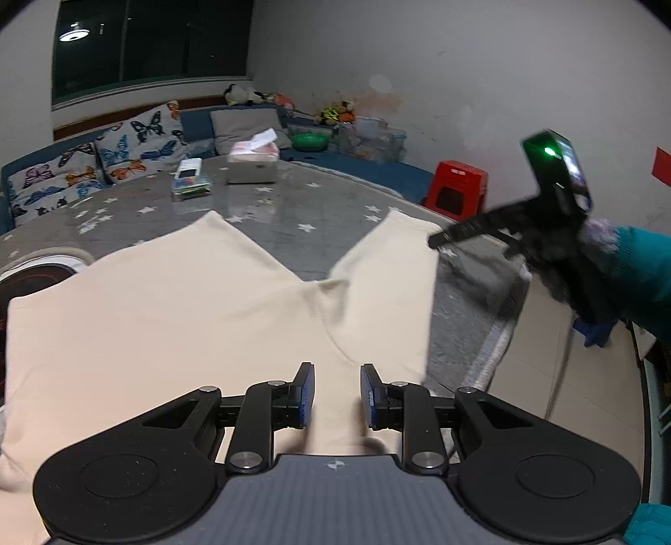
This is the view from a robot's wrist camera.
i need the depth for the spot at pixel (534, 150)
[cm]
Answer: Close to 20.5 cm.
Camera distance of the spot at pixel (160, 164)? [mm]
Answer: I'd estimate 1618 mm.
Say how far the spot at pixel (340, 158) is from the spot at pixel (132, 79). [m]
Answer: Roughly 2.054 m in a straight line.
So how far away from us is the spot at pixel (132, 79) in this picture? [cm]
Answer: That's 178.2 cm.
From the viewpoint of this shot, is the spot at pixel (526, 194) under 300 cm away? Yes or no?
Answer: yes
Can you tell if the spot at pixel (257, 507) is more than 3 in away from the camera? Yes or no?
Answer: no
